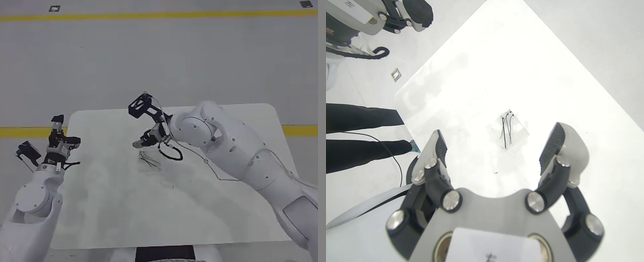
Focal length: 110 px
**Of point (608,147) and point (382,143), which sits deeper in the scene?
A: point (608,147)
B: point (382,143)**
B

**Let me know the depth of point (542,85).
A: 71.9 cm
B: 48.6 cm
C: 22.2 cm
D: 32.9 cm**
D

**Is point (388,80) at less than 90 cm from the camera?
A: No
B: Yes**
A

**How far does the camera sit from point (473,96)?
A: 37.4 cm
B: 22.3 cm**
A

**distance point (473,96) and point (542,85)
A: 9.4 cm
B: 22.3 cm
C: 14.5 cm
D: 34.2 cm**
B

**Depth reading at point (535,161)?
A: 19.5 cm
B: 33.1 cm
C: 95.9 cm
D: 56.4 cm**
B

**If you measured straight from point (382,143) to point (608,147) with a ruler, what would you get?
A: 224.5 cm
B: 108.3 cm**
B

